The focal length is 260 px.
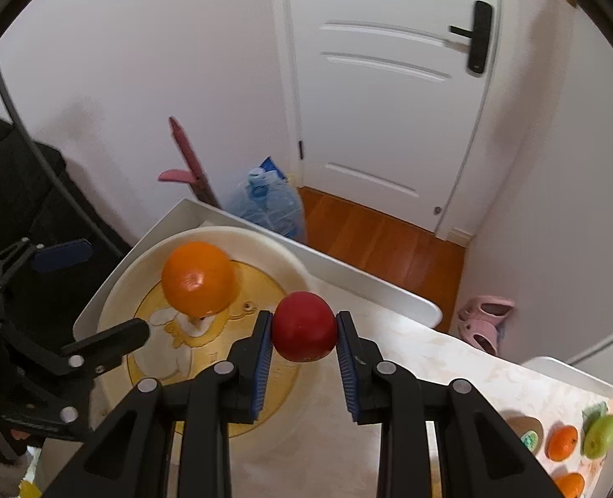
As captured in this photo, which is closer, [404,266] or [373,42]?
[373,42]

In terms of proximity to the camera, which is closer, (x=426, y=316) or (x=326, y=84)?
(x=426, y=316)

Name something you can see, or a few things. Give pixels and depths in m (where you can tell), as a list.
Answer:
- smooth red apple-like fruit (303,325): 0.106 m
- green pear-like fruit (601,435)
- white tabletop (322,449): 0.140 m

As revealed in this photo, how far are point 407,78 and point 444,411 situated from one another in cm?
97.4

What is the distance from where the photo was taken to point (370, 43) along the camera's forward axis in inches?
26.20

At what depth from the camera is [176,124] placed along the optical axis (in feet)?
1.023

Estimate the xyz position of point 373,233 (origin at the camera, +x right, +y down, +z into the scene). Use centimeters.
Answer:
(32.4, -7.7, 120.6)

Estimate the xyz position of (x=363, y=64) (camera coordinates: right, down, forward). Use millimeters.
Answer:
(211, -681, 746)

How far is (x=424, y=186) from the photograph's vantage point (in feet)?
3.352

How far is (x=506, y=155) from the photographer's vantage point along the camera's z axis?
0.685 meters

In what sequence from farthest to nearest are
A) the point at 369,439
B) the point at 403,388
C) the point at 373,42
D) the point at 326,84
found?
the point at 326,84
the point at 373,42
the point at 369,439
the point at 403,388

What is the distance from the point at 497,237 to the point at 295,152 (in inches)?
39.58

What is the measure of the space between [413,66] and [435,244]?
82.3 centimetres

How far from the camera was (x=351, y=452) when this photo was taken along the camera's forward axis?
0.137 metres

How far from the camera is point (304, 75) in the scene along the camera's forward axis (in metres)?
0.889

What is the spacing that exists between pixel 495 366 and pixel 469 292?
0.839 meters

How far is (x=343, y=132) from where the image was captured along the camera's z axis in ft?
3.400

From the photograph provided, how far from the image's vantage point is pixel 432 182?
984mm
